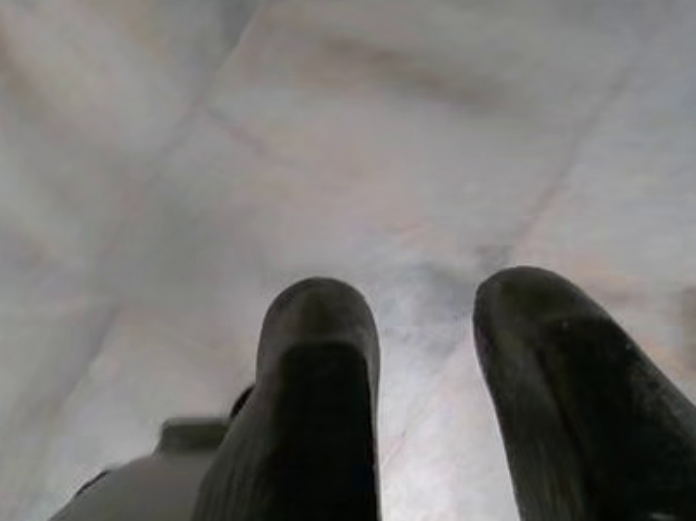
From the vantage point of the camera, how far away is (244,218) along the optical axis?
63.9 centimetres

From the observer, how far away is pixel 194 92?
65.4cm

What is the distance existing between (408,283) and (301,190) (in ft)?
0.428

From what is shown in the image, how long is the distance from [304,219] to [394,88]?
151 mm

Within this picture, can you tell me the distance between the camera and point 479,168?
65.3cm

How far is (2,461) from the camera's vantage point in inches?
23.74

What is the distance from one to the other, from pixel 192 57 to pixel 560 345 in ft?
2.102

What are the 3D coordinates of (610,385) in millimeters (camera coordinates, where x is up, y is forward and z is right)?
(-12, 64, 25)

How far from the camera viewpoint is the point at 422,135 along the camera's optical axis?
656 millimetres

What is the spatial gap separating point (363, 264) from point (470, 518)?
0.249m

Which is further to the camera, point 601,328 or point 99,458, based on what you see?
point 99,458

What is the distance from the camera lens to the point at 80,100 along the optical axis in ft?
2.132

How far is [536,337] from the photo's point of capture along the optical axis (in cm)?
7.4

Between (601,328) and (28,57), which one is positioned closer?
(601,328)

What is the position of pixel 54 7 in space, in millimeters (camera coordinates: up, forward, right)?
(235, 659, -274)

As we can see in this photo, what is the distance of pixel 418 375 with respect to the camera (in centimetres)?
62.7

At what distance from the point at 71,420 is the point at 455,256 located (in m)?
0.374

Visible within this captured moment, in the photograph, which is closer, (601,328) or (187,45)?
(601,328)

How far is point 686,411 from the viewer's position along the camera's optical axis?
0.063 m

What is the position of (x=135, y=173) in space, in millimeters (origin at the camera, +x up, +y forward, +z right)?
(79, 644, -195)

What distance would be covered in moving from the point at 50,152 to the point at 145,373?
222mm
